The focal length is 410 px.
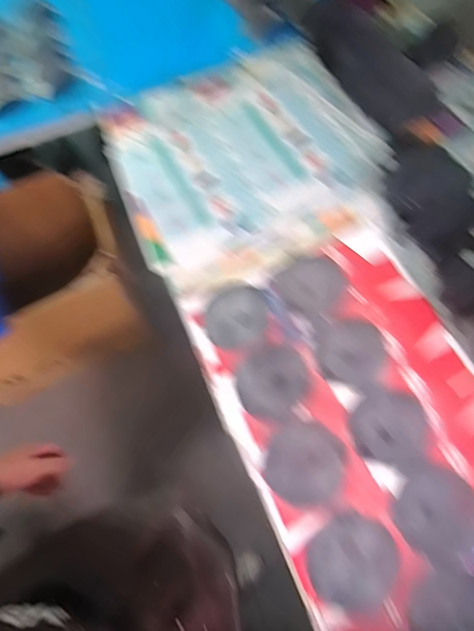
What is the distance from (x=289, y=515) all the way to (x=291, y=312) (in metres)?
0.383

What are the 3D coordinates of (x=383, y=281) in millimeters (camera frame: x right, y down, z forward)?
(316, -73, 874)

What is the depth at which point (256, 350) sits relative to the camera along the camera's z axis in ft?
2.687

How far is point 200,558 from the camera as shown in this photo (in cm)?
60.6

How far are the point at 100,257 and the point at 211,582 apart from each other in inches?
34.05

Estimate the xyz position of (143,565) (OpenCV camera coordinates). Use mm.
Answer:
(-113, 300, 487)

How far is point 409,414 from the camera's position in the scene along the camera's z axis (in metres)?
0.737

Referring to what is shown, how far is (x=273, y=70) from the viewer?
112.5 centimetres

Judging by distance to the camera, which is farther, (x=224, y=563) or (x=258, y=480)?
(x=258, y=480)

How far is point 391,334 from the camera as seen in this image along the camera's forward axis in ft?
2.725

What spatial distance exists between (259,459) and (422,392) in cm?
34.1

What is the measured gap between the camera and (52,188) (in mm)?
1218

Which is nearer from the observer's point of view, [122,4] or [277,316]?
[277,316]

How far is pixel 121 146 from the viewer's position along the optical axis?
1.045 meters

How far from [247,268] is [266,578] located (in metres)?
1.083

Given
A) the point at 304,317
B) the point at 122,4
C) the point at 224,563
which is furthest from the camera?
the point at 122,4

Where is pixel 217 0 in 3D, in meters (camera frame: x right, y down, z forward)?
(-0.070, -1.139, 1.465)

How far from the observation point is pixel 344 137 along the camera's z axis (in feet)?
3.414

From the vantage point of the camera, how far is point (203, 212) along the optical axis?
37.67 inches

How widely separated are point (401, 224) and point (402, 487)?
0.563 metres

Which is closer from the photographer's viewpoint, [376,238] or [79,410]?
[376,238]

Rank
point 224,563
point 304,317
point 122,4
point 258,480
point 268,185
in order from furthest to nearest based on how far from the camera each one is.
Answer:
point 122,4 > point 268,185 > point 304,317 > point 258,480 > point 224,563

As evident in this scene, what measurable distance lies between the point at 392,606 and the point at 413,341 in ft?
1.534
